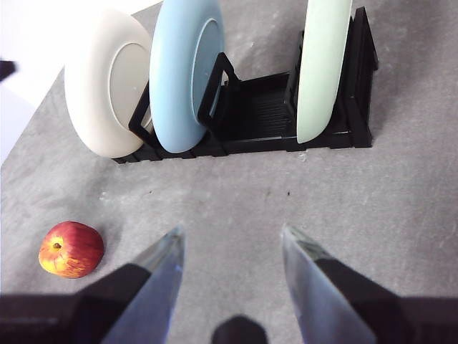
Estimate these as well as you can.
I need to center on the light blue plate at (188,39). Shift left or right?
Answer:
left
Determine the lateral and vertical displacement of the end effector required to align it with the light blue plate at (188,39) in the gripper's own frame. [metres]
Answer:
left 0.043 metres / up 0.077 metres
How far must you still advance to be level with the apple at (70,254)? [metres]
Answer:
0.224 metres
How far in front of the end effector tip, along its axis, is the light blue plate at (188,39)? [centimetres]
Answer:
21.2 centimetres
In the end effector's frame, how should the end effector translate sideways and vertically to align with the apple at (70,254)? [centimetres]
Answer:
left 20.4 centimetres / down 17.0 centimetres
